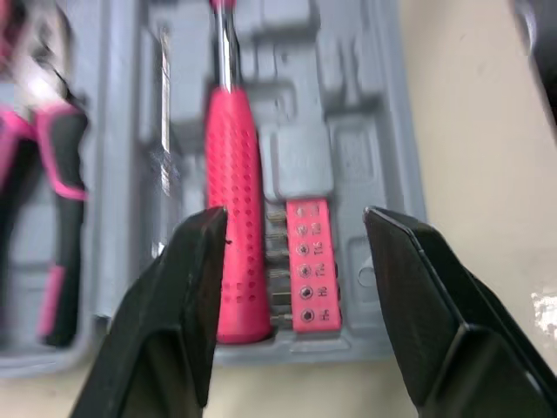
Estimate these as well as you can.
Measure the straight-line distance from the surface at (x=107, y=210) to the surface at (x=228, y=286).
2.2 inches
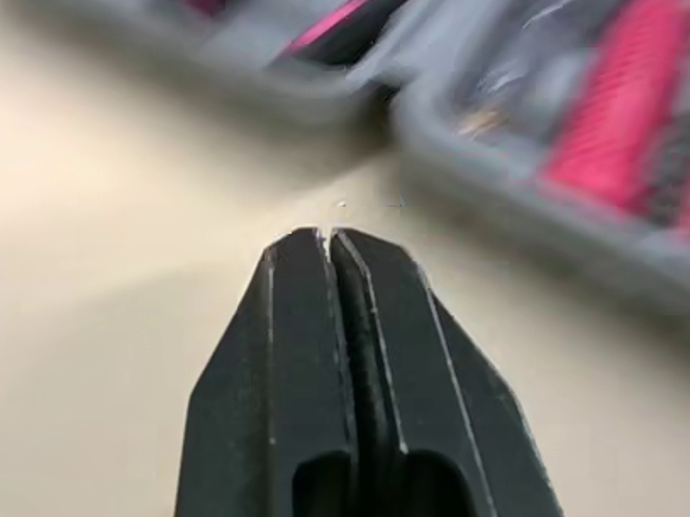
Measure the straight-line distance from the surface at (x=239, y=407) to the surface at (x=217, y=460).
0.2 inches
